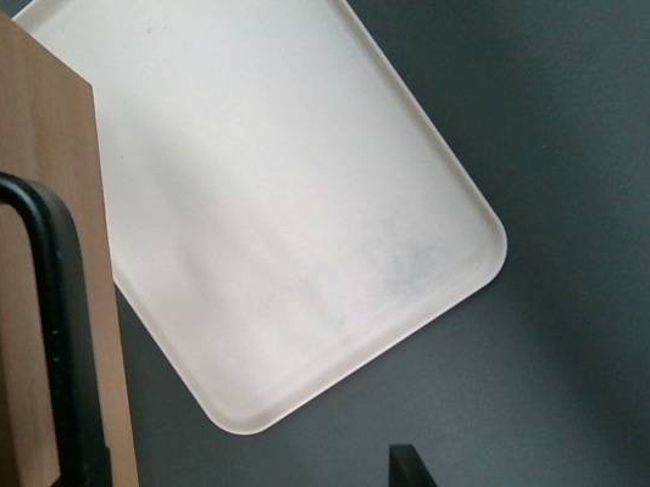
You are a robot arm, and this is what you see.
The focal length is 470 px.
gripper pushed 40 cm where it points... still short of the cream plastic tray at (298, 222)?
No
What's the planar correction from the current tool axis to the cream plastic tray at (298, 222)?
Right 2.6 cm and up 8.0 cm
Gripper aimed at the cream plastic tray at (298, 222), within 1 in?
No
